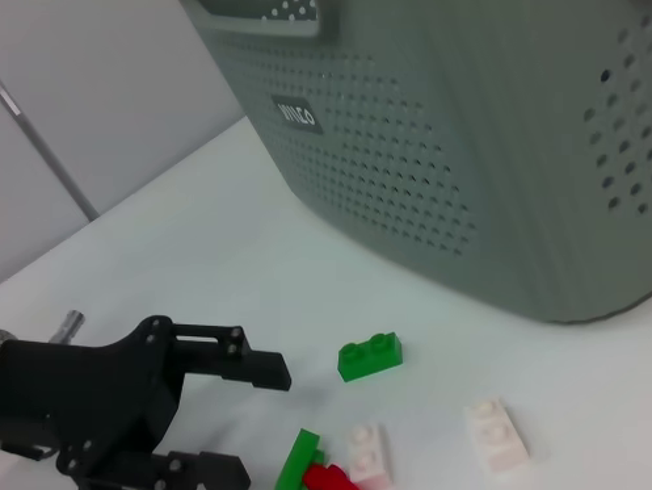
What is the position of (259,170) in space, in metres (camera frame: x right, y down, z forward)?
(-0.059, -0.066, 0.699)

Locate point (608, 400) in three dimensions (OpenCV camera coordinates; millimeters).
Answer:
(112, 62, 318)

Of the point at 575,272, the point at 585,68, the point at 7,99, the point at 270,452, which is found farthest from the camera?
the point at 7,99

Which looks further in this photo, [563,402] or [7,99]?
[7,99]

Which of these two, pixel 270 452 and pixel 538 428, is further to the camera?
pixel 270 452

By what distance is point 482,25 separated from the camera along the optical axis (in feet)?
0.898

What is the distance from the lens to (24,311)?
2.247 ft

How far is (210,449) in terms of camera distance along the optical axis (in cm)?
40.9

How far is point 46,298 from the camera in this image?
0.688m

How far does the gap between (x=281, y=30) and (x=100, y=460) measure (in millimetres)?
205

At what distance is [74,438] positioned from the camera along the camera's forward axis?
321 millimetres

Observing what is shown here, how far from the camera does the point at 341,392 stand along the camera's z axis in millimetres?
398

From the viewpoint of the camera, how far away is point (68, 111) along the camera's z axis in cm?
77.8

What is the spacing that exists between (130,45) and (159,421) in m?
0.537

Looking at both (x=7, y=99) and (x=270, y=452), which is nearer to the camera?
(x=270, y=452)

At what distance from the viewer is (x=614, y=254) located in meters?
0.331

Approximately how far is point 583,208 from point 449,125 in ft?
0.204

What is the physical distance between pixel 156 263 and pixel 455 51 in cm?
40.7

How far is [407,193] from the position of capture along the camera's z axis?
381 millimetres

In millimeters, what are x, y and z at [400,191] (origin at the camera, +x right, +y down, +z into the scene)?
(36, -26, 386)

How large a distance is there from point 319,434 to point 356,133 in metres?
0.146

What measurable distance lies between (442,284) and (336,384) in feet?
0.265

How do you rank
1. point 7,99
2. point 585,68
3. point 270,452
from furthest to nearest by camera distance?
point 7,99 > point 270,452 > point 585,68
